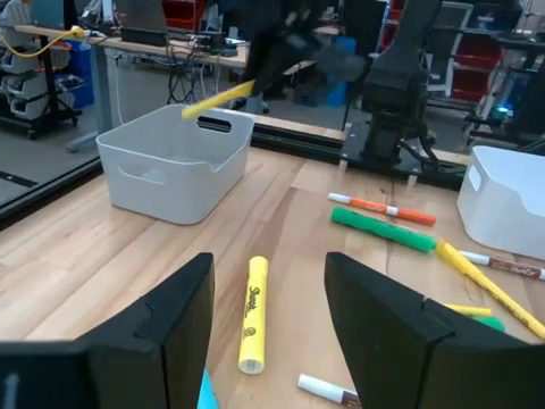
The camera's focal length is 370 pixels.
How much space is there between your fingertips and the yellow Sharpie-labelled marker seen at <244, 90>? Roughly is fine.
33 centimetres.
my fingertips and the white cap seen at <310, 384>: how far apart? Roughly is fine.
18 centimetres.
